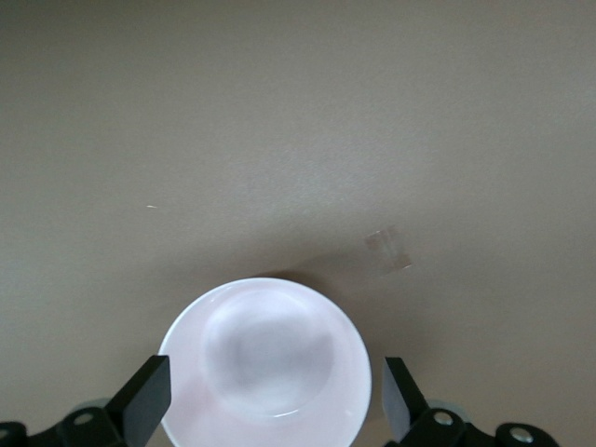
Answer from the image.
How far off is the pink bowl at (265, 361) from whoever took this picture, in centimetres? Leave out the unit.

24

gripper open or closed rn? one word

open

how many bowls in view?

just one

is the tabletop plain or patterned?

plain, no pattern

